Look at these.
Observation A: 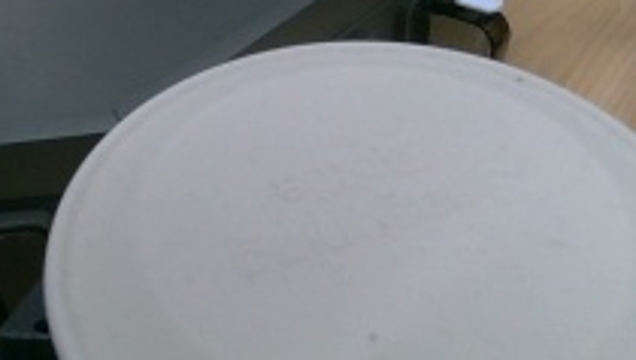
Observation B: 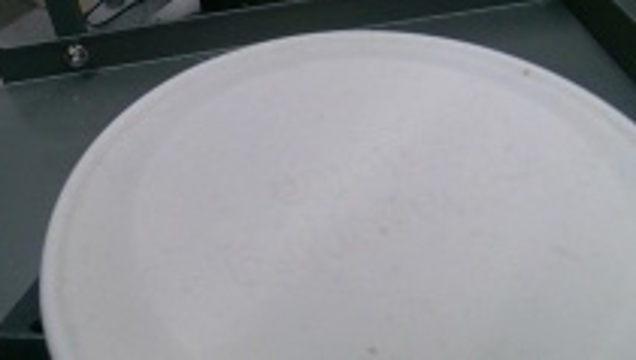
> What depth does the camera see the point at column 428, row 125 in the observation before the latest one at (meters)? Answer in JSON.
{"value_m": 0.090}
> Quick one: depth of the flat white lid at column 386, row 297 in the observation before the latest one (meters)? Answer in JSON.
{"value_m": 0.071}
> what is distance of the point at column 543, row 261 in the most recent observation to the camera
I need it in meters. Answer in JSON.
{"value_m": 0.075}
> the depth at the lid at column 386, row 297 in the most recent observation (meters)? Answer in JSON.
{"value_m": 0.070}
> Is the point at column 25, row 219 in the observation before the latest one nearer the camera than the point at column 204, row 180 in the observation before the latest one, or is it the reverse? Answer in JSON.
{"value": "point at column 204, row 180 in the observation before the latest one"}
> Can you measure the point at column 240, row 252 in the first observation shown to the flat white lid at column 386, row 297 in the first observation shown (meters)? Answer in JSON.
{"value_m": 0.017}
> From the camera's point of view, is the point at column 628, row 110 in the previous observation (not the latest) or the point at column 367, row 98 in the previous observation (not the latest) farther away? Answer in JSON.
{"value": "point at column 628, row 110 in the previous observation (not the latest)"}
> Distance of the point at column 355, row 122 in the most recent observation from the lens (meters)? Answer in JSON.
{"value_m": 0.089}
